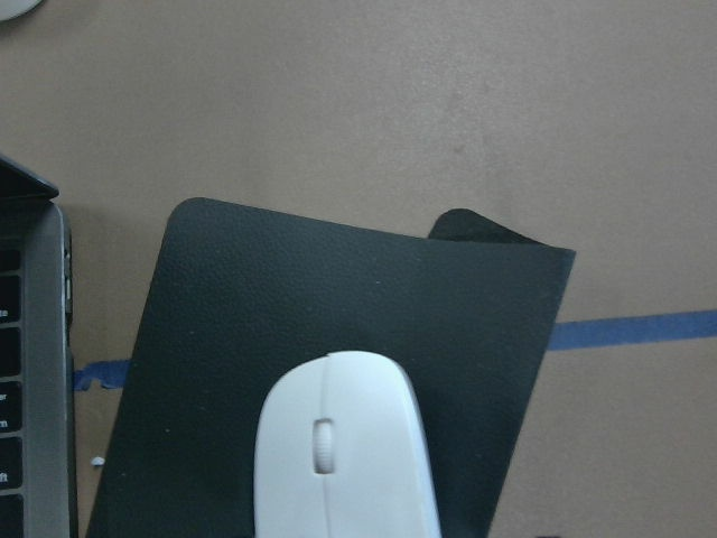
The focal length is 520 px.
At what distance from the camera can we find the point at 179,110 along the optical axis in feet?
0.67

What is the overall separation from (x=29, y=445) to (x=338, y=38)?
187 millimetres

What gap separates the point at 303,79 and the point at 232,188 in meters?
0.05

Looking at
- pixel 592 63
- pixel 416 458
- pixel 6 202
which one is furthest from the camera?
pixel 592 63

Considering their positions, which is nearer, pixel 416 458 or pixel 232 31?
pixel 416 458

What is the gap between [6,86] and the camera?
205 millimetres

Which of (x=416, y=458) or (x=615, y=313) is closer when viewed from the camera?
(x=416, y=458)

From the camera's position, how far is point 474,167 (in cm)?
20.1

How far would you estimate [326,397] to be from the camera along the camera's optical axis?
0.16 meters

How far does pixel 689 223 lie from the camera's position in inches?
7.75

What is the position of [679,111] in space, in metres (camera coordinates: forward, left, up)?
(0.205, -0.126, 0.063)

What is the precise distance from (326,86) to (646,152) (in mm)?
127

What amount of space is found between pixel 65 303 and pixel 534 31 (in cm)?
20.8

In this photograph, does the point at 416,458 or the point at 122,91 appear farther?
the point at 122,91

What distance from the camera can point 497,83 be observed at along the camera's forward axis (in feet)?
0.68

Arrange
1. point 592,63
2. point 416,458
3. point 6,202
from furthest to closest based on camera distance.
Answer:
point 592,63
point 6,202
point 416,458

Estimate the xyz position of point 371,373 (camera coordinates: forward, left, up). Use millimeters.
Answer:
(158, -4, -31)

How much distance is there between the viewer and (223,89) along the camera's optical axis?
0.21 m

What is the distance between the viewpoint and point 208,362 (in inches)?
7.34

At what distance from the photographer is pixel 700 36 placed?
0.21m

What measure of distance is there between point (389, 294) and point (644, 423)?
10.2 centimetres

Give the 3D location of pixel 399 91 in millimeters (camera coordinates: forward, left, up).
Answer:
(206, -16, 71)

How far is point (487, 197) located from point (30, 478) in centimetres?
18.8
